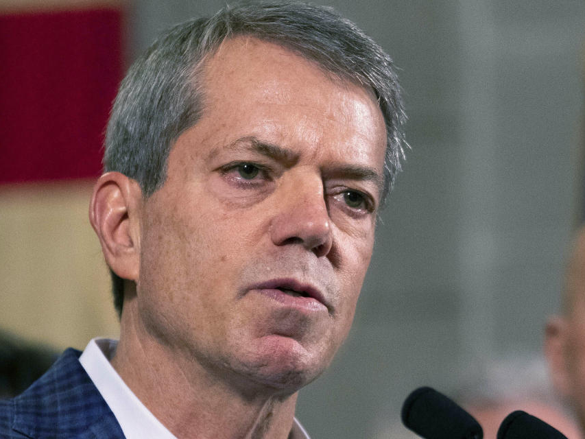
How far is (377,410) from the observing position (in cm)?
1007

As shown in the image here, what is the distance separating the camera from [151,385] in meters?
4.02

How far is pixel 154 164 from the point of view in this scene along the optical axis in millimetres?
4107

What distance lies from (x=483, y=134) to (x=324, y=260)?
263 inches

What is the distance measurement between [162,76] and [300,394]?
6045 millimetres

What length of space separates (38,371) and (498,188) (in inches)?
198

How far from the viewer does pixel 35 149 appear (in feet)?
35.1

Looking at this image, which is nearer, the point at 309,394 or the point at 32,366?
the point at 32,366

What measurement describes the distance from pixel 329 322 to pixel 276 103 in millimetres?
502

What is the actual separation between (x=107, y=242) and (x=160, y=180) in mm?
252

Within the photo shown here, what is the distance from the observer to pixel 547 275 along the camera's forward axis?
10332 mm

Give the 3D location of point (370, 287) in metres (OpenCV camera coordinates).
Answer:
(0.46, 0.40, 10.24)

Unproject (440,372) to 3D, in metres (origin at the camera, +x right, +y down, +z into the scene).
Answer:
(0.85, 0.88, 10.10)

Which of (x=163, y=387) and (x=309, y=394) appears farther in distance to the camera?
(x=309, y=394)

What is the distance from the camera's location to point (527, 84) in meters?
10.6

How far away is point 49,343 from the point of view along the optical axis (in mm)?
9771

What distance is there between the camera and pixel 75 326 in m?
10.3

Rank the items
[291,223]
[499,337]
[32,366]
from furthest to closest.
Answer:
[499,337]
[32,366]
[291,223]

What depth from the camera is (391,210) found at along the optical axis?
10239mm

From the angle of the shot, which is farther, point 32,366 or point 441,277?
point 441,277

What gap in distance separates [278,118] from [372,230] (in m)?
0.57

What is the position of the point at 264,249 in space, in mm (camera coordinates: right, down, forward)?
(-60, 63, 3736)

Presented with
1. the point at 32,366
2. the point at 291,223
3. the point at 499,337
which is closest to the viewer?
the point at 291,223
